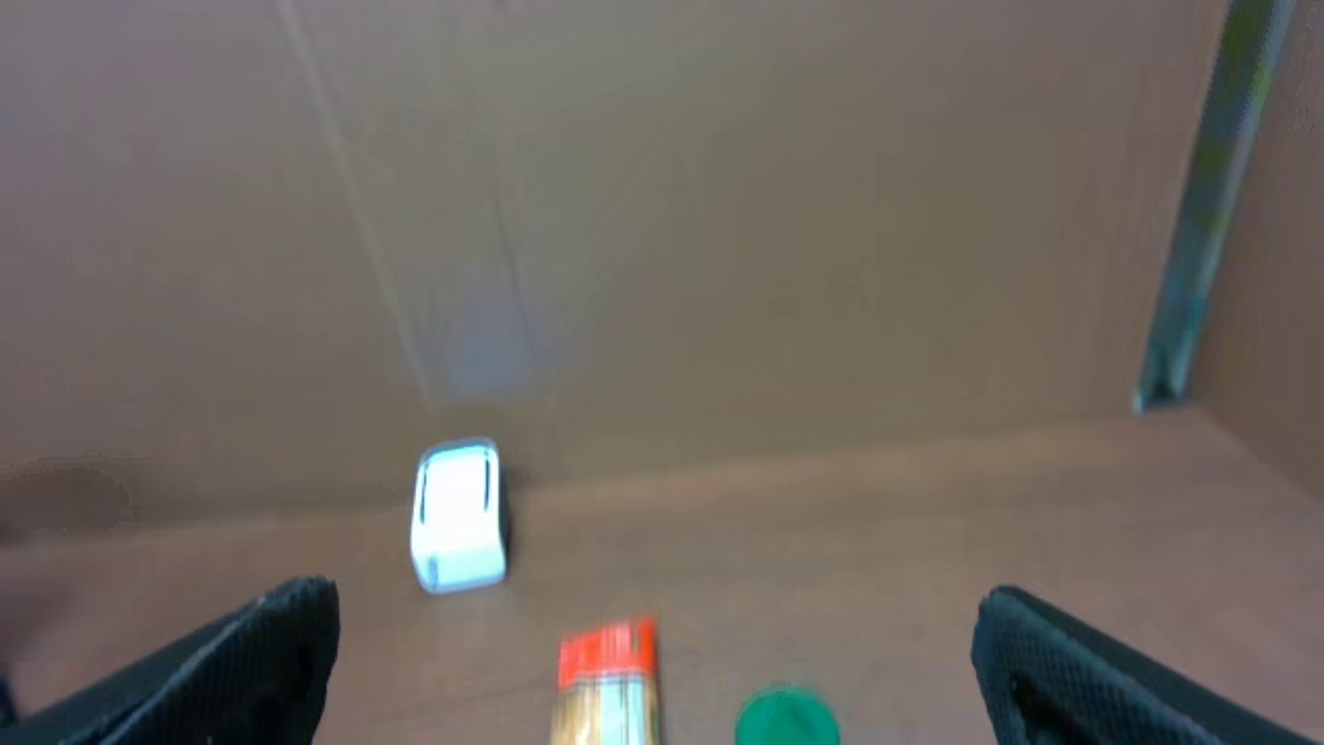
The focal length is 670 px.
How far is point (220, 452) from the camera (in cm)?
82.4
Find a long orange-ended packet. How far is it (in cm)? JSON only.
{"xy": [605, 714], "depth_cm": 50.5}
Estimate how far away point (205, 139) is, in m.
0.637
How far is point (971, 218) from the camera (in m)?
0.653
